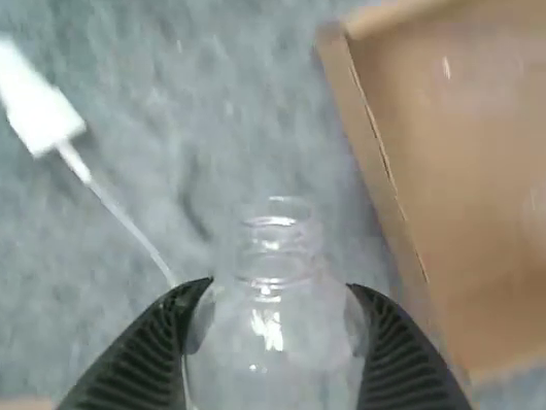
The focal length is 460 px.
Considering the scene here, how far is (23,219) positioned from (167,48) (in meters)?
0.094

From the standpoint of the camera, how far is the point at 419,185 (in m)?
0.216

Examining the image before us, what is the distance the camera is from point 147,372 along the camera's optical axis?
95mm

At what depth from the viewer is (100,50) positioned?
0.614 feet

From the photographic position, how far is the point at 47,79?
188 millimetres

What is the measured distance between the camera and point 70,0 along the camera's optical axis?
182 mm

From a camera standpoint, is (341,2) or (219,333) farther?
(341,2)

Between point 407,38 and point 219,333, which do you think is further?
point 407,38

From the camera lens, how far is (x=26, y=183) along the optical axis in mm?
197

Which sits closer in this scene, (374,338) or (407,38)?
(374,338)

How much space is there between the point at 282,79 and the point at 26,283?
14.2 cm

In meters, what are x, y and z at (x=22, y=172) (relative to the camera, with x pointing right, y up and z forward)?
(-0.102, 0.013, 0.196)

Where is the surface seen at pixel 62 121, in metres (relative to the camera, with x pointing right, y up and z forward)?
(-0.084, 0.033, 0.191)

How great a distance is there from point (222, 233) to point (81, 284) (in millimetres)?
66

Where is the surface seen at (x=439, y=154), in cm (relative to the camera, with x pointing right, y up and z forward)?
(7.7, 2.4, 21.3)

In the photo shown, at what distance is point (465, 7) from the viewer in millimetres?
196

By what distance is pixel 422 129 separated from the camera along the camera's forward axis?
8.26 inches

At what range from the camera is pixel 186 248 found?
209mm

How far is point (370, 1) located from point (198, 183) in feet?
0.338

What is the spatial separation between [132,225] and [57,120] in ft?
0.168

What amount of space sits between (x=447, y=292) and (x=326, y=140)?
0.327 ft
